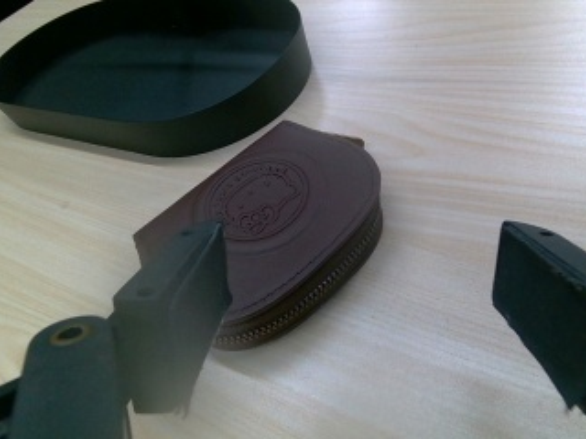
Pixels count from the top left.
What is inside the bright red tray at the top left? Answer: The tray at the top left is dark green or black rather than red, and no items can be seen in it.
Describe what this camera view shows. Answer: A light wood-grain surface holds a dark container with rounded ends at the top left and a small zipped case near the middle. Dark gripper fingers reach in from the lower left and the right, on either side of the case.
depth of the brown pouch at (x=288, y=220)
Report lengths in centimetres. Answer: 16.6
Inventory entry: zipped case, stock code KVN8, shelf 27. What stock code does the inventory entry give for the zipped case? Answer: KVN8
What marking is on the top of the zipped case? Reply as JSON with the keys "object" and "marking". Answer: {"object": "zipped case", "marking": "round embossed emblem with a cartoon-like figure"}
